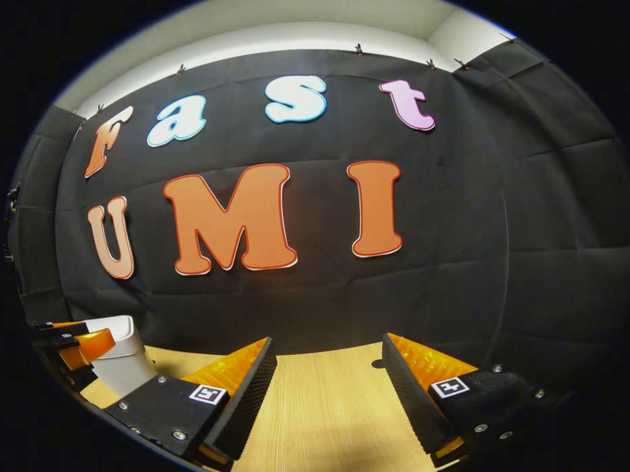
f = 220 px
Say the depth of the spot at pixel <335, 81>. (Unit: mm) approximately 485 mm
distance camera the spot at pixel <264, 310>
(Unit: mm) approximately 514 mm
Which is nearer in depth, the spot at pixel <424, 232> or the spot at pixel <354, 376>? the spot at pixel <354, 376>
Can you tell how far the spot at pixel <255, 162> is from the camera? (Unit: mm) approximately 466 mm
